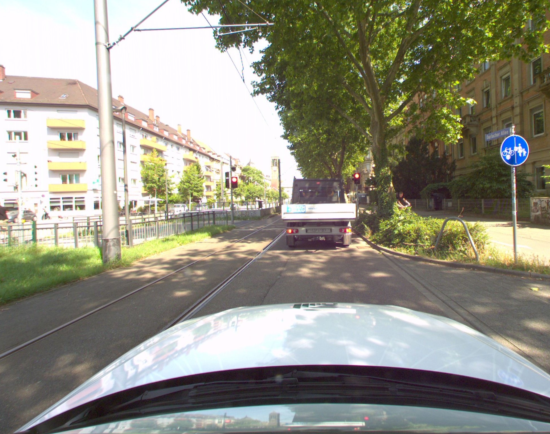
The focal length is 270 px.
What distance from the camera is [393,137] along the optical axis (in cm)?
1448

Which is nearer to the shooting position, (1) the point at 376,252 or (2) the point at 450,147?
(1) the point at 376,252

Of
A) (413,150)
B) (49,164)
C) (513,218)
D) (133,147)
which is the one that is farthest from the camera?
(133,147)

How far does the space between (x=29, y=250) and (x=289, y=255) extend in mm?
7731

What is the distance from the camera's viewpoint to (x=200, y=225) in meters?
14.7

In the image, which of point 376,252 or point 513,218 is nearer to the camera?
point 376,252

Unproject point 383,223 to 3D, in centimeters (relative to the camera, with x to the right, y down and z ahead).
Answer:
(365, 23, 865)

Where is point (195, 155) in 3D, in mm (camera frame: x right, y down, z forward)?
(-20453, -16445, 75623)

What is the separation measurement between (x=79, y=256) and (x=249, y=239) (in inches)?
203

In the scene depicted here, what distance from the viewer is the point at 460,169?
25.8 metres

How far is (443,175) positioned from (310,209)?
23.8 meters

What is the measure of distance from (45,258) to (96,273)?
7.75 ft

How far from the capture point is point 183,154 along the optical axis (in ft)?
221

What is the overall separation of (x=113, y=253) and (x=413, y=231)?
24.9ft

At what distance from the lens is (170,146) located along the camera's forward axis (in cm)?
6257

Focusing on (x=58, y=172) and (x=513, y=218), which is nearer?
(x=513, y=218)

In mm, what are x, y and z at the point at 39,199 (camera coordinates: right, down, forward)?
(-30651, -2475, 40740)

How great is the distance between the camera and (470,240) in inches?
213

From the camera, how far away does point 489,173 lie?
12978 millimetres

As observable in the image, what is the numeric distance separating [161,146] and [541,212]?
195 feet

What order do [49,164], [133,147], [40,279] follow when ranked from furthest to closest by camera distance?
[133,147], [49,164], [40,279]

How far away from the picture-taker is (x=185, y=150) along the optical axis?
69857 mm

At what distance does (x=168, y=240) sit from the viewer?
1050 cm
